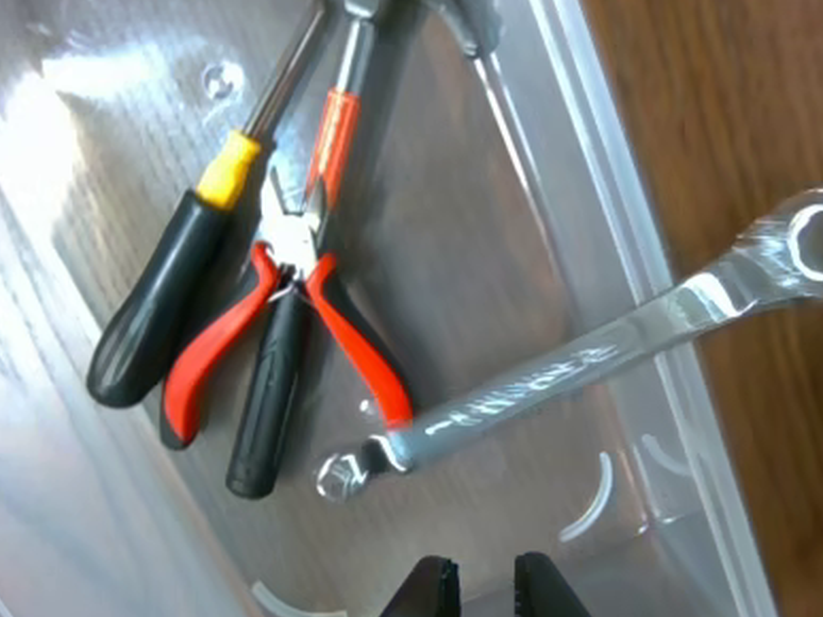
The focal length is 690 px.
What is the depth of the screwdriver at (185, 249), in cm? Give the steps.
True size ≈ 13.0 cm
Edge pixels: (108, 404), (287, 46)
Size in pixels = √((287 - 108)² + (404 - 46)²) = 400 px
Distance from the camera = focal length × true size / size in pixels = 690 × 13.0 / 400 = 22.4 cm
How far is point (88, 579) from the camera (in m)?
0.269
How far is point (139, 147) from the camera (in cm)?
22.6
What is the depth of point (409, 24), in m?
0.218
